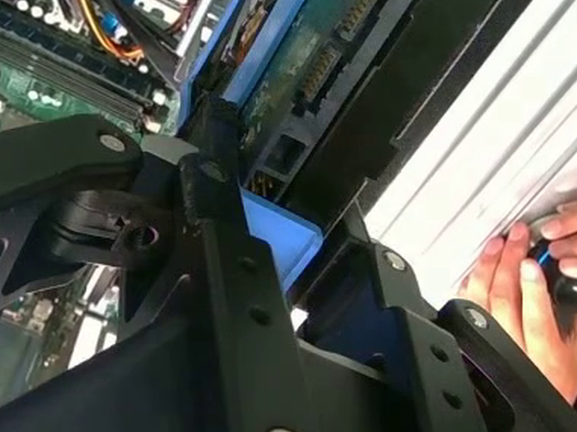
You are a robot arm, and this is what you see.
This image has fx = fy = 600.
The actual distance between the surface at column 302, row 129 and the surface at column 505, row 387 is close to 6 cm.
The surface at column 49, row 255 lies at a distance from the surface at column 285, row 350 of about 5 cm.
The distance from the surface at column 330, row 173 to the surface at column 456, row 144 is 35 cm.
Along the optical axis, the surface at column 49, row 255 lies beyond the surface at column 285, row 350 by 2 cm.
